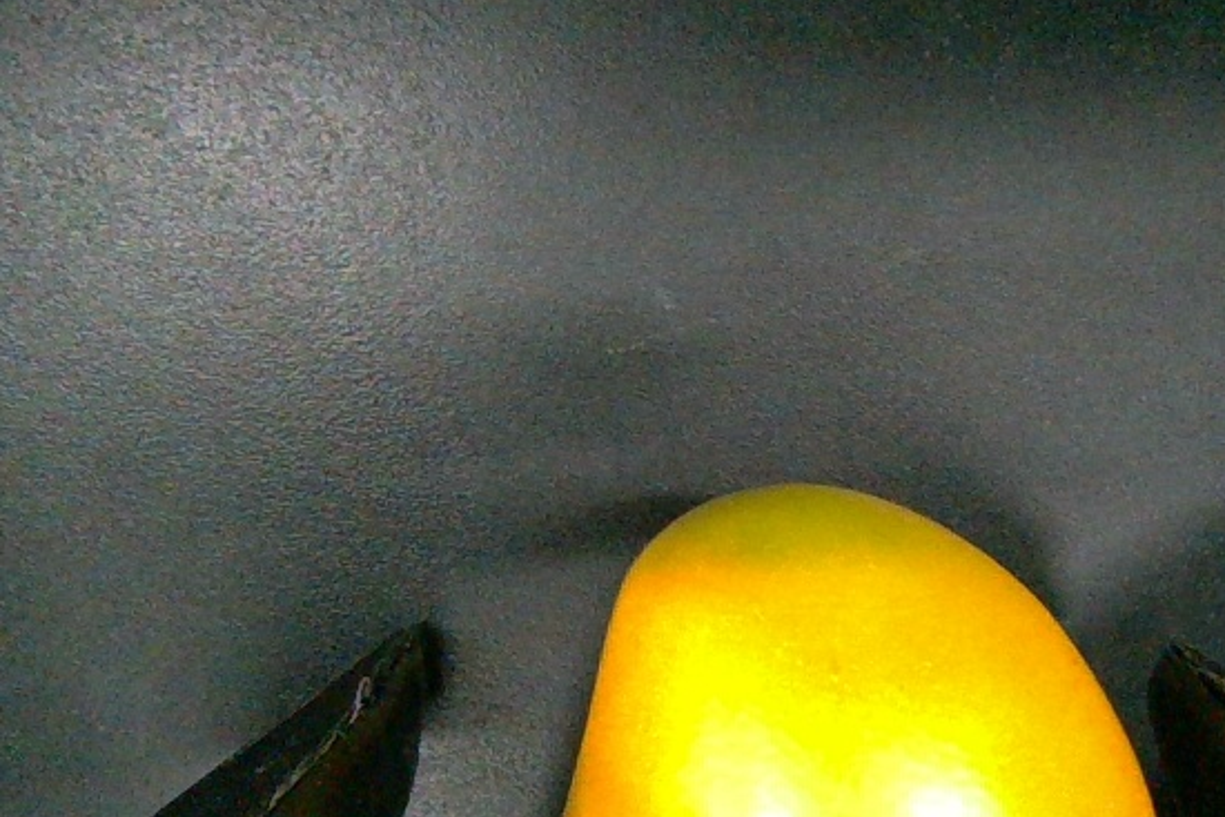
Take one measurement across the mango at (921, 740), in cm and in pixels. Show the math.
Real size ≈ 4.7 cm
Edge pixels: (582, 740), (1128, 740)
Size in pixels = 1128 − 582 = 546 px
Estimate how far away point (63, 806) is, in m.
0.10
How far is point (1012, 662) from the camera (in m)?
0.07
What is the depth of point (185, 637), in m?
0.10
